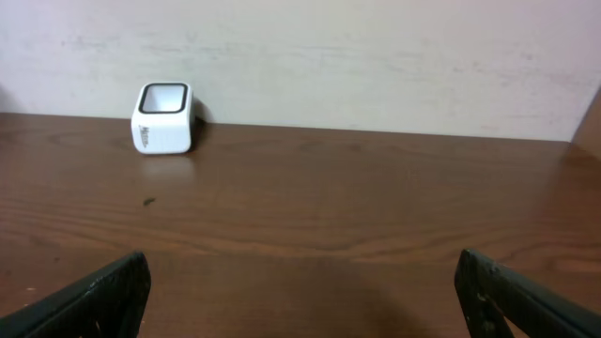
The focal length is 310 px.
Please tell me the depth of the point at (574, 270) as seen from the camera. About 32 centimeters
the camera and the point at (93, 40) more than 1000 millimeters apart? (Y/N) N
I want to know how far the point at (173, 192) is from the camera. About 41 centimeters
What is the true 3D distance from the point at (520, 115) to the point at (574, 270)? About 35 centimeters
